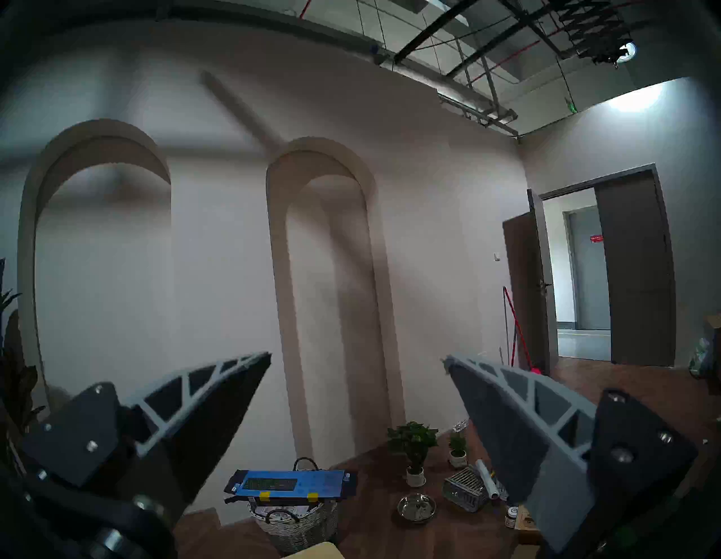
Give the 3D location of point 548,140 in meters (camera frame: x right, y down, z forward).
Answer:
(2.423, -1.751, 3.074)

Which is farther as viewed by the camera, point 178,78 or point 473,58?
point 473,58

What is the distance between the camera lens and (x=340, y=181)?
1995 millimetres

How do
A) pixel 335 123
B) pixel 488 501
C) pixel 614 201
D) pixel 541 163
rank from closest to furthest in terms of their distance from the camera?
pixel 488 501
pixel 335 123
pixel 614 201
pixel 541 163

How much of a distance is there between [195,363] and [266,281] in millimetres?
534

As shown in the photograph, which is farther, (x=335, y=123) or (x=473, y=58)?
(x=473, y=58)

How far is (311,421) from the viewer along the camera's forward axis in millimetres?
1722

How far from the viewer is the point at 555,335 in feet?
10.142

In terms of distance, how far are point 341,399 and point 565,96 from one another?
6.102 meters

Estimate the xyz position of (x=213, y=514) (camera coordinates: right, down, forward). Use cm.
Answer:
(-80.9, 133.6, 128.9)

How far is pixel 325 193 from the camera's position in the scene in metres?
1.925

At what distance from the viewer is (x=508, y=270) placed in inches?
117.46

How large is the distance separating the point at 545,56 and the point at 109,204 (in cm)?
658.4

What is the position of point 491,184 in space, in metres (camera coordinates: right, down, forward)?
(1.525, -1.074, 2.978)

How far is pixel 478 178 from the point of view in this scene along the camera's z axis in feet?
9.387

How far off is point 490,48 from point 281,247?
325.6 cm

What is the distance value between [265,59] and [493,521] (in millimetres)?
2898

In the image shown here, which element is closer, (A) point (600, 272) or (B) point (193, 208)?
(B) point (193, 208)

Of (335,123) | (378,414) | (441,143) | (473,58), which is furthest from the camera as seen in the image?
(473,58)

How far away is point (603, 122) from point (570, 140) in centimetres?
45.4

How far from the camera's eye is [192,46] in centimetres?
133.8

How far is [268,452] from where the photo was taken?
4.607 ft

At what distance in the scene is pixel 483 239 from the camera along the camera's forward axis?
2802 mm
